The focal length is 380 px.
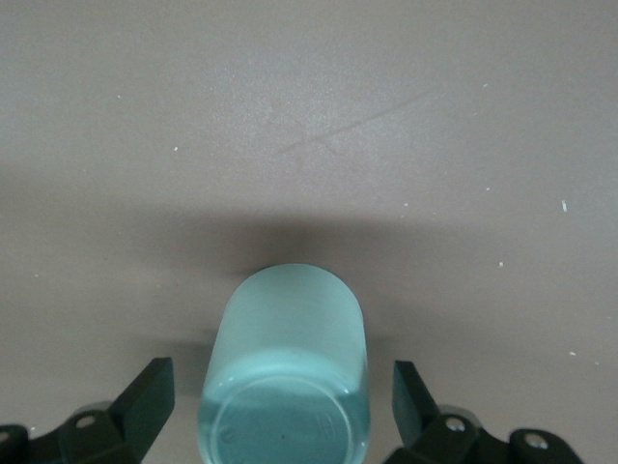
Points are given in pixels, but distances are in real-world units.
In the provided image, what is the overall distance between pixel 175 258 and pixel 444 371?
0.154 m

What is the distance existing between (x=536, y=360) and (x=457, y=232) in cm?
8.3

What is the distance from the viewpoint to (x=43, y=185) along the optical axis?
0.614ft

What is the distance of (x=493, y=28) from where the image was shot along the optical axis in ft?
0.579

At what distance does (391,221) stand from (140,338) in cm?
14.5

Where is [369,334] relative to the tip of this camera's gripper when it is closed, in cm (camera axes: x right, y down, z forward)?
(4.1, -0.6, 3.3)

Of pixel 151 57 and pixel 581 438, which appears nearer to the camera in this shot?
pixel 151 57

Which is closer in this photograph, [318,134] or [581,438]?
[318,134]

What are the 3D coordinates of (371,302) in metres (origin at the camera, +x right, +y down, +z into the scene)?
(0.031, 0.036, 0.194)

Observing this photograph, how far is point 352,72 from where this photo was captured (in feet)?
0.589

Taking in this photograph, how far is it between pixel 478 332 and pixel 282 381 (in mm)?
130

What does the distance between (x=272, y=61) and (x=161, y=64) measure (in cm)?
5.4

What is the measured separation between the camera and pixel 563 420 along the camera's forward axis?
20.2cm

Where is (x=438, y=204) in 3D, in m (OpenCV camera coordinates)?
(0.064, -0.015, 0.188)

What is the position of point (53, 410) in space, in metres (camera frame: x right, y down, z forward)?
(-0.141, 0.097, 0.203)

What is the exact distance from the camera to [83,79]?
180 mm

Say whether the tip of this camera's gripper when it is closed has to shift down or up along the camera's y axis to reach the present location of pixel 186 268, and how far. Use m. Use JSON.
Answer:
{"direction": "up", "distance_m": 0.042}

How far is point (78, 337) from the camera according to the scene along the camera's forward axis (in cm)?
19.7

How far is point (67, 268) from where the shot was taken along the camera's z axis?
193 millimetres

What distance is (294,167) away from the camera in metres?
0.186

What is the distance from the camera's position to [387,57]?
7.03 inches

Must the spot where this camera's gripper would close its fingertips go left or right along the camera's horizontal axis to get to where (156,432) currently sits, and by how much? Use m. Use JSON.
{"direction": "left", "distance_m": 0.045}

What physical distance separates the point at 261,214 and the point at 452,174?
9.8 centimetres

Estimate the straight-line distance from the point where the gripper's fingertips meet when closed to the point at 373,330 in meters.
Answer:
0.055

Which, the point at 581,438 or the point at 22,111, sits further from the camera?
the point at 581,438
